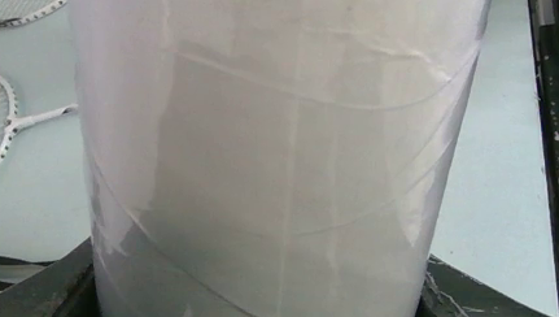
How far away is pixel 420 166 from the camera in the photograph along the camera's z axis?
2.79 inches

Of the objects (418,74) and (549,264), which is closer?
(418,74)

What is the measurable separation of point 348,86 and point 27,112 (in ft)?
1.785

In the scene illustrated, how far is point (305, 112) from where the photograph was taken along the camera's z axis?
6.2 cm

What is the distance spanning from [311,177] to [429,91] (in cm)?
1.7

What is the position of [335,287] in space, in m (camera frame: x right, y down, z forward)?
(0.007, 0.017, 0.073)

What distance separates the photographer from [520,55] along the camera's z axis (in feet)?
1.354

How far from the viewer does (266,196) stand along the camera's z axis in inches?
2.58

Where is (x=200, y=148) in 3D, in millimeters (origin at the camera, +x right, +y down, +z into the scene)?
(-9, -1, 64)

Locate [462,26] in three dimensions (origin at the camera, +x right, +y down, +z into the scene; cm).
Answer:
(2.1, -1.5, 6.6)

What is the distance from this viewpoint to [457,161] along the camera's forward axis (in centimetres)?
38.3

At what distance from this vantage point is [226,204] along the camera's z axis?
0.066 meters

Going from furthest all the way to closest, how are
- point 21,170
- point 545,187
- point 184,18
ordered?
point 21,170 > point 545,187 > point 184,18

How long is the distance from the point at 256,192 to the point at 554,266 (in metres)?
0.317

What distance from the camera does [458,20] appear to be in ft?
0.212

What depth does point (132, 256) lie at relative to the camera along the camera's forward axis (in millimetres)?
75

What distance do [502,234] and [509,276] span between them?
2.7cm

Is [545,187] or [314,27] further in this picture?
[545,187]

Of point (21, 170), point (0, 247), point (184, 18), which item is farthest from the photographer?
point (21, 170)

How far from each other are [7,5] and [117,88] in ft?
2.248

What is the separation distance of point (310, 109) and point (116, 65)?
0.023m

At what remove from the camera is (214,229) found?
68 mm

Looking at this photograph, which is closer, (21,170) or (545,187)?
(545,187)
